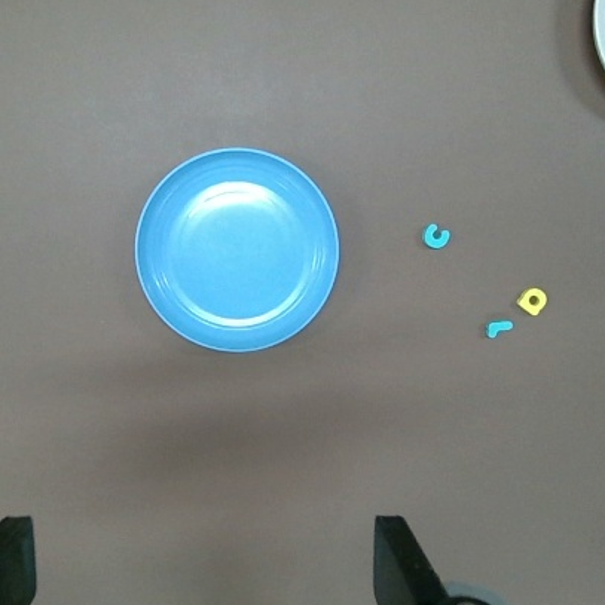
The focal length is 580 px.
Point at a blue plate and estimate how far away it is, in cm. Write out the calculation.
Position in the image: (235, 237)
Endpoints: (136, 250), (338, 250)
Size in pixels = 338 − 136 = 202 px
Actual size ≈ 19.7 cm
Distance = focal length × actual size ÷ size in pixels = 580 × 19.7 ÷ 202 = 56.6 cm
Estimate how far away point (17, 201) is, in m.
0.570
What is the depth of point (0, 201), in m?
0.570
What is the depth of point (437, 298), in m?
0.596
